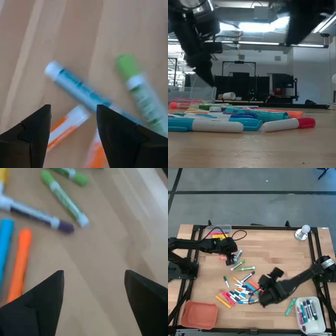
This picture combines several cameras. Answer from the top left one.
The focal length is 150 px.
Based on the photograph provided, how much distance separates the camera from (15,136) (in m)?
0.057

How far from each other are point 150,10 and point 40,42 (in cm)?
14.1

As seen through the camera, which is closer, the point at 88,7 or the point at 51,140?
the point at 51,140

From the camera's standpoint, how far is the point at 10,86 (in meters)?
0.182

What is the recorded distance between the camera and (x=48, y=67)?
0.169 metres

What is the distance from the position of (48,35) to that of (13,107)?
0.102 metres

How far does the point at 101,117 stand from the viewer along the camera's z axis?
9.6 cm

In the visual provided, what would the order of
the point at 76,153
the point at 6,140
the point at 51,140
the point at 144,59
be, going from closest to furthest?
the point at 6,140 → the point at 51,140 → the point at 76,153 → the point at 144,59

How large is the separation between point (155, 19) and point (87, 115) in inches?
5.53

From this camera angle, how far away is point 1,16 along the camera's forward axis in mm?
203

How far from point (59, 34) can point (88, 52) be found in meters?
0.044

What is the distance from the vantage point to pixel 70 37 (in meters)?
0.193

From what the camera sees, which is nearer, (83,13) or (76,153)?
(76,153)

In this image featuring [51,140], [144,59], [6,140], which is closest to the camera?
[6,140]

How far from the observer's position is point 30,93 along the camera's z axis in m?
0.180

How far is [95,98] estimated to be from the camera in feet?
0.527

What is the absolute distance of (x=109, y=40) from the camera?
0.624 feet

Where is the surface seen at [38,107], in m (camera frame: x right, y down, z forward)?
(-0.055, 0.029, 0.176)

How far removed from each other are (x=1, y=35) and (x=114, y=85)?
6.54 inches

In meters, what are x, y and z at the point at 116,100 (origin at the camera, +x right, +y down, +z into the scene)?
(0.035, 0.018, 0.176)

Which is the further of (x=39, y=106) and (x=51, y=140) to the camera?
(x=39, y=106)

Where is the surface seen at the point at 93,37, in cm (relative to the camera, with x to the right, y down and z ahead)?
(1.1, -5.8, 19.2)

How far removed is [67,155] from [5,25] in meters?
0.189
